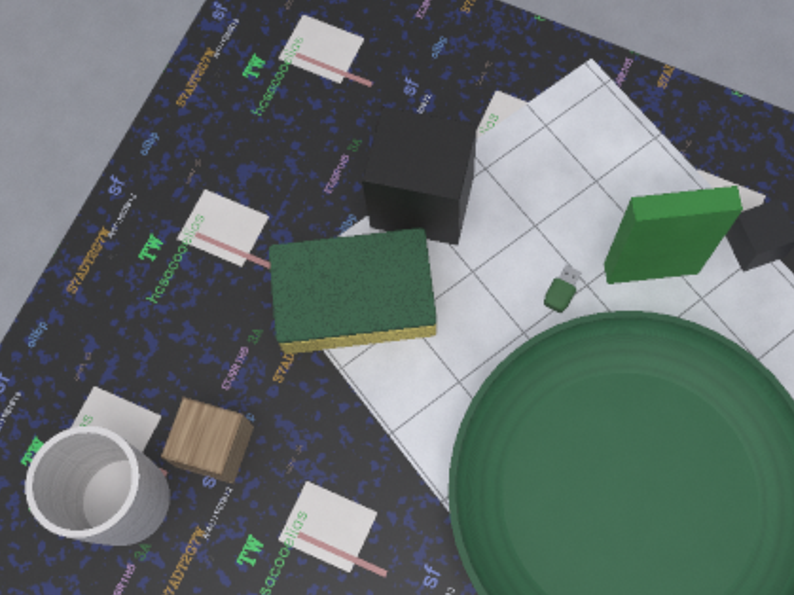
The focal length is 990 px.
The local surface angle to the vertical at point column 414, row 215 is 0 deg.
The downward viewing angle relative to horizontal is 70 deg.
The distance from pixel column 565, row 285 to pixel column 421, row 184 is 122 millimeters.
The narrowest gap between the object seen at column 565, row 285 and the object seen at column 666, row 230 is 17 millimeters.
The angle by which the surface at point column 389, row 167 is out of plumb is 90 deg.
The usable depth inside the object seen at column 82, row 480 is 73 millimeters.
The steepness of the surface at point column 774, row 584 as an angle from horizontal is 31 deg.
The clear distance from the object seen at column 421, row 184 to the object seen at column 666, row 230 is 100 millimeters.
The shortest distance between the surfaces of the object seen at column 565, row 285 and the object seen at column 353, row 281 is 73 millimeters.
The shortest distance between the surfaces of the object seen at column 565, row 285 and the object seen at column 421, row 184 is 69 millimeters.
